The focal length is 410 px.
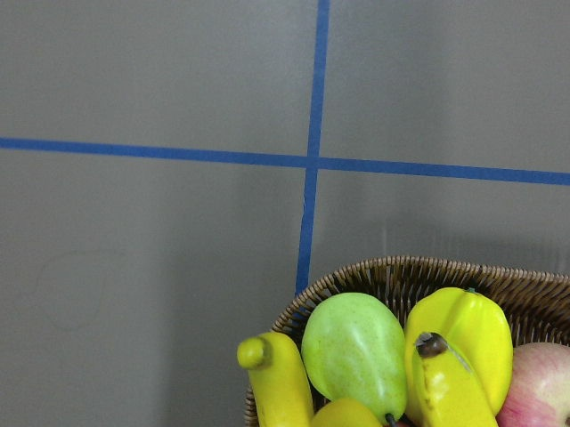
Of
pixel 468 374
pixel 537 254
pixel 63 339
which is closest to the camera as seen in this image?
pixel 468 374

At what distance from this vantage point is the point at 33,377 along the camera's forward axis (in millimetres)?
355

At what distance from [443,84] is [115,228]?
12.05 inches

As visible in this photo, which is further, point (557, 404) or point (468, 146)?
point (468, 146)

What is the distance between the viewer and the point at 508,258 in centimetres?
33.1

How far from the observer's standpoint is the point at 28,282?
1.183ft

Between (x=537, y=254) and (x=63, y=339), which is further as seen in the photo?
(x=63, y=339)

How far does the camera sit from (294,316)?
11.98 inches

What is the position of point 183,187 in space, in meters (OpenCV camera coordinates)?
(-0.088, -0.022, 0.355)

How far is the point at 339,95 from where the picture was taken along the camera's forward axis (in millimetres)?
349

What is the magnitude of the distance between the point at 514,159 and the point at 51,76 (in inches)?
16.09

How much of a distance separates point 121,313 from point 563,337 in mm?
359

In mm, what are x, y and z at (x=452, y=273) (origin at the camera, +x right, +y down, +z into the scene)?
(120, 44, 295)

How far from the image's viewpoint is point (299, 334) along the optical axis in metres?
0.318

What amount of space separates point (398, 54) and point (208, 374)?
314 millimetres

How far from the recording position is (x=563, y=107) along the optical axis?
33.4 cm

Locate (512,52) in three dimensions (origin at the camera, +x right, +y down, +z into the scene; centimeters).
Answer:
(18.9, -13.3, 34.0)

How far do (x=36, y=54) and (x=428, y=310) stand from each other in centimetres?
39.9

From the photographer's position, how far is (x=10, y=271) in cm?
36.2

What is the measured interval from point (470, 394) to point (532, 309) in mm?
133

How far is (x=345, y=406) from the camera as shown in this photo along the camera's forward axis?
0.211 metres

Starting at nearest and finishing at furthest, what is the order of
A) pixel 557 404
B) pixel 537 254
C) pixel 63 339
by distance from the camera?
pixel 557 404 → pixel 537 254 → pixel 63 339

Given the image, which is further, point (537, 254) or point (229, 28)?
point (229, 28)
